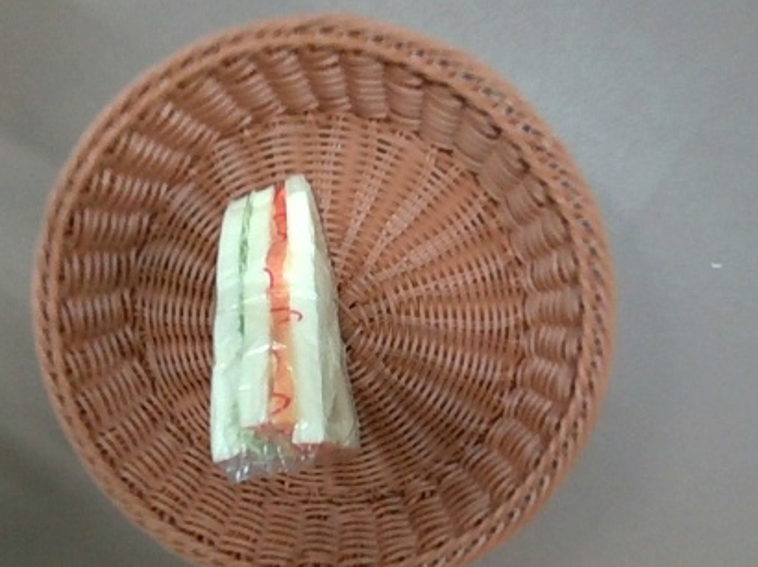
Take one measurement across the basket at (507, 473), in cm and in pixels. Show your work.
Physical size: about 28.9 cm
Edge pixels: (36, 306), (612, 306)
Size in the image = 612 - 36 = 576 px
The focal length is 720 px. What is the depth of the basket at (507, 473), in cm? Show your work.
Distance = focal length * physical size / size in the image = 720 * 28.9 / 576 = 36.1 cm
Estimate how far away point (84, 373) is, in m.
0.39
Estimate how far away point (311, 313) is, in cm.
32.3
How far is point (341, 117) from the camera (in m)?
0.38
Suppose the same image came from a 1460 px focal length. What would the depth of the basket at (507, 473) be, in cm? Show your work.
Distance = focal length * physical size / size in the image = 1460 * 28.9 / 576 = 73.3 cm
